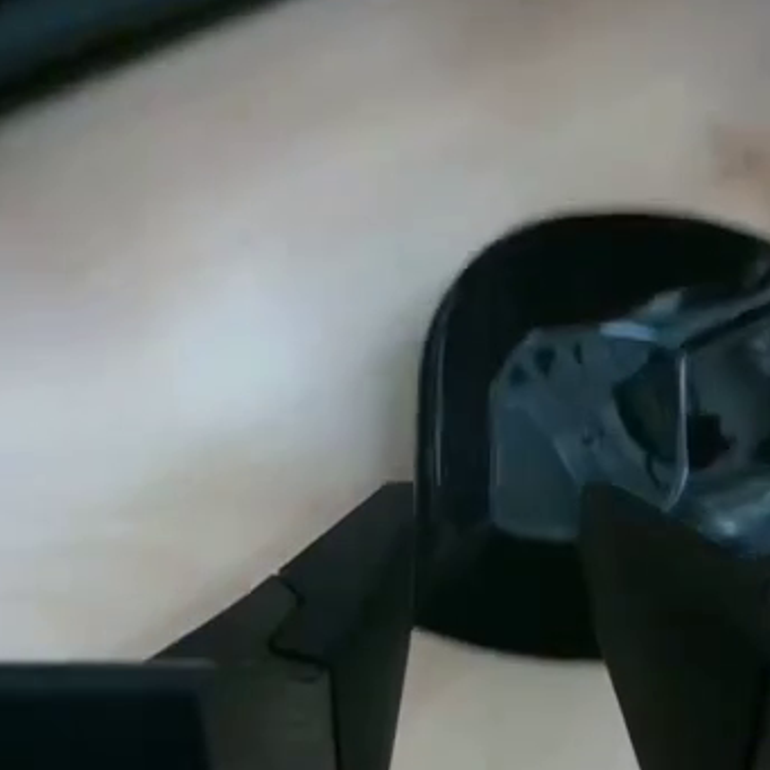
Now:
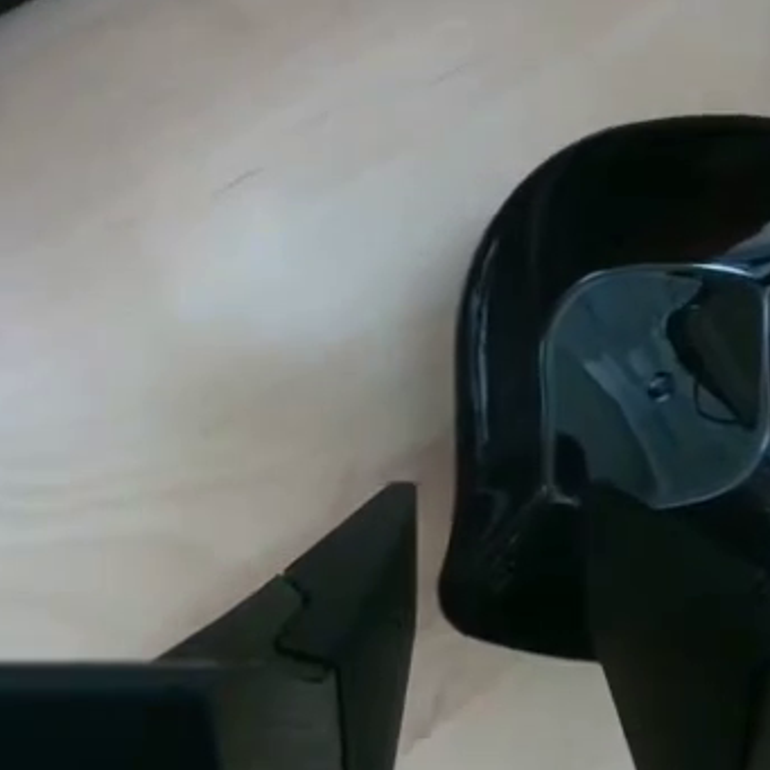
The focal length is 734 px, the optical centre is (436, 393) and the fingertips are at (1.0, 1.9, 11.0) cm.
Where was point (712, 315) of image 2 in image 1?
[632, 371]
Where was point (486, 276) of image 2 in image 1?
[442, 330]
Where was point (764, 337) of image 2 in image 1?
[681, 389]
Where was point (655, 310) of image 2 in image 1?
[586, 366]
